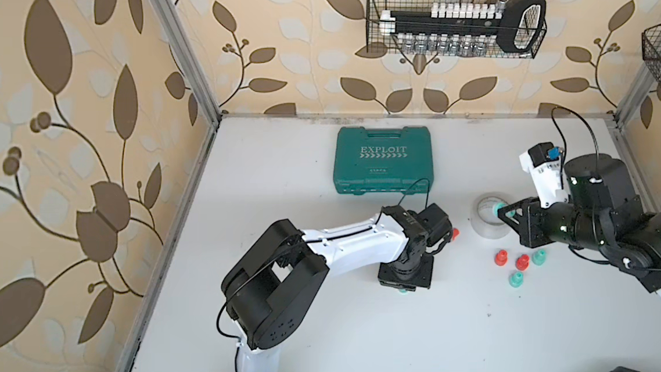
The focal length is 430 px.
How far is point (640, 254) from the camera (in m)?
0.465
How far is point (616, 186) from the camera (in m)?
0.501
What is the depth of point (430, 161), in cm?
109.9
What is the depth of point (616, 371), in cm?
69.3
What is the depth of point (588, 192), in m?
0.521
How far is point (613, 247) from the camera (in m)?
0.496
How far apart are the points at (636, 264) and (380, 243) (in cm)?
31.4
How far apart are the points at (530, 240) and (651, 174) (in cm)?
76.2
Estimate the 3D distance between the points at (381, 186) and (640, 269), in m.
0.647
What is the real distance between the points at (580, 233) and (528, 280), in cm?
40.6
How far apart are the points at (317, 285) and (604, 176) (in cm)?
35.5
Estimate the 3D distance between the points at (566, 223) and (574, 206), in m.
0.038
